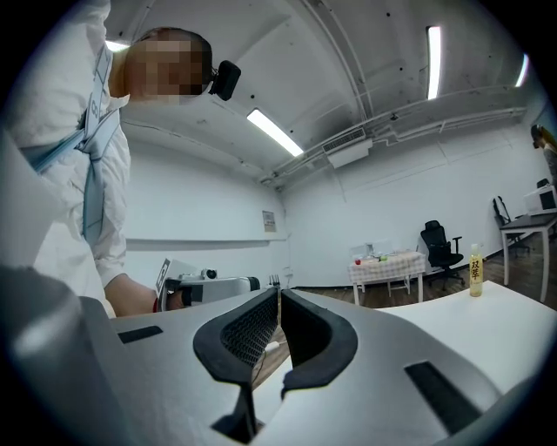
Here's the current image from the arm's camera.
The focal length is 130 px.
Taking the spot at (x=243, y=127) as the closer one, how much farther is the spot at (x=259, y=205)?
a) 1.9 m b) 1.3 m
Answer: b
Which is further off, the spot at (x=307, y=269) or the spot at (x=211, y=121)?
a) the spot at (x=211, y=121) b) the spot at (x=307, y=269)
Answer: b
Which has the larger distance to the camera, the spot at (x=216, y=149) or the spot at (x=383, y=177)?
a) the spot at (x=216, y=149) b) the spot at (x=383, y=177)
Answer: b
Compute the depth of the spot at (x=321, y=121) in camera coordinates.
a) 1.1 m b) 2.2 m
Answer: b
Could you work out the distance between the spot at (x=321, y=121) and the spot at (x=216, y=149)?
a) 2.1 m b) 0.5 m c) 1.0 m
Answer: a
